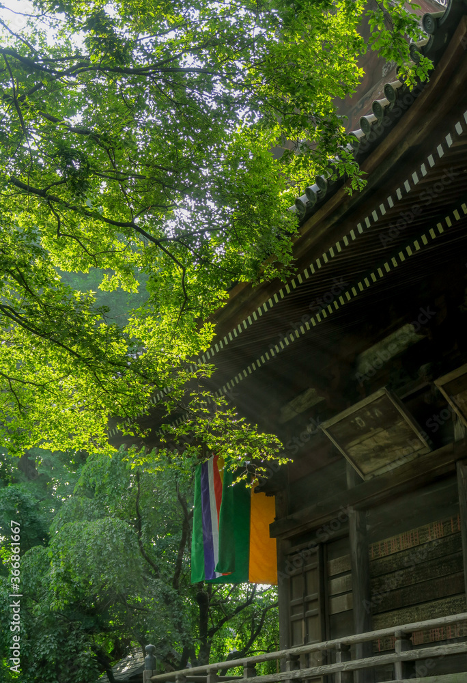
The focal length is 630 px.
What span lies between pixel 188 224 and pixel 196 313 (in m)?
0.84

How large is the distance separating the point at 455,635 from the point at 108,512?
1108 centimetres

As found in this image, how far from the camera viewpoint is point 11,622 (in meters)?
13.2

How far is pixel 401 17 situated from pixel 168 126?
2.02 m

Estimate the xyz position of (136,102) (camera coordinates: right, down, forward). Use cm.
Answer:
(-78, -193, 511)

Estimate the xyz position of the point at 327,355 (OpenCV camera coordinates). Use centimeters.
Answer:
(98, 15, 662)

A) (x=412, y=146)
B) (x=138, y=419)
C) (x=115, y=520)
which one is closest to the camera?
(x=412, y=146)

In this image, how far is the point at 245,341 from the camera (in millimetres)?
6328

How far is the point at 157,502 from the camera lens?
47.9 feet

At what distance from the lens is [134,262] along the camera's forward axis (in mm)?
6637

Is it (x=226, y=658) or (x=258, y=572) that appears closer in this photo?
(x=258, y=572)

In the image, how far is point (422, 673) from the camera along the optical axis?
17.2 ft

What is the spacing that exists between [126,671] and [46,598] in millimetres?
4616

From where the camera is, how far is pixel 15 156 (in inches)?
200

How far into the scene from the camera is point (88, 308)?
595 cm

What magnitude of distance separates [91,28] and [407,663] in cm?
507

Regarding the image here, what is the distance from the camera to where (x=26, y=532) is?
56.4 feet

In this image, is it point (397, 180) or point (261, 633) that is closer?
point (397, 180)

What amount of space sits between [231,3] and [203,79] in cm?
64

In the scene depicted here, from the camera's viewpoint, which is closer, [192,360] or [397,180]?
[397,180]

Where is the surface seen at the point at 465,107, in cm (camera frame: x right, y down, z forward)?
(142, -143, 388)

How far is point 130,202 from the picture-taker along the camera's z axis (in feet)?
19.1

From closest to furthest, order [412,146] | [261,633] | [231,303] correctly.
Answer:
1. [412,146]
2. [231,303]
3. [261,633]
